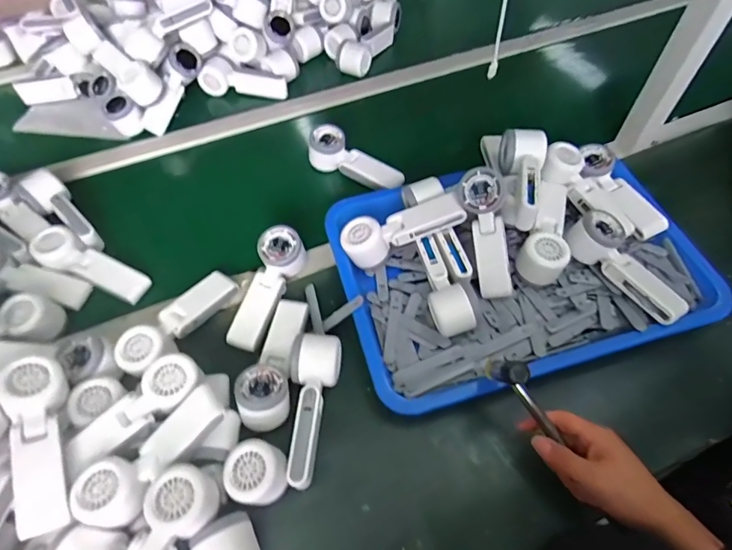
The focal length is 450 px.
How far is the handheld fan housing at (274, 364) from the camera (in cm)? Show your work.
Edge pixels: (282, 299), (256, 432)
Actual size ≈ 16.4 cm
Size in the image = sqrt((282 - 256)^2 + (432 - 299)^2) = 136 px
Distance from the camera = focal length * actual size / size in the image = 450 * 16.4 / 136 = 54.3 cm
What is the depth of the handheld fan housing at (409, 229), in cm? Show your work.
Edge pixels: (345, 252), (454, 196)
Actual size ≈ 16.6 cm
Size in the image = sqrt((454 - 345)^2 + (252 - 196)^2) = 123 px
Distance from the camera = focal length * actual size / size in the image = 450 * 16.6 / 123 = 60.7 cm
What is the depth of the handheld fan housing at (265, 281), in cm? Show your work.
Edge pixels: (289, 226), (248, 350)
Actual size ≈ 17.5 cm
Size in the image = sqrt((289 - 248)^2 + (350 - 226)^2) = 131 px
Distance from the camera = focal length * actual size / size in the image = 450 * 17.5 / 131 = 60.1 cm
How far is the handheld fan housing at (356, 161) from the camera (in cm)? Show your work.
Edge pixels: (315, 127), (397, 187)
Actual size ≈ 16.3 cm
Size in the image = sqrt((397 - 315)^2 + (187 - 127)^2) = 102 px
Distance from the camera = focal length * actual size / size in the image = 450 * 16.3 / 102 = 71.9 cm
